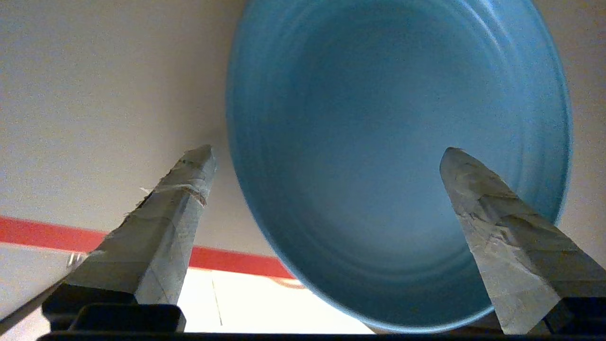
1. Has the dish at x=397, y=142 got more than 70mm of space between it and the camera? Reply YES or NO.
YES
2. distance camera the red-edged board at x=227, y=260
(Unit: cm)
The red-edged board at x=227, y=260 sits about 13.8cm away.
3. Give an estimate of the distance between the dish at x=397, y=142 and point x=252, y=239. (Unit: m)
Roughly 0.093m.
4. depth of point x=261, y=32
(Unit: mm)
It's 133mm away.
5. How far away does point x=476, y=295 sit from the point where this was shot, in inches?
About 6.0in.
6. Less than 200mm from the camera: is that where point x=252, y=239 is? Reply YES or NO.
YES
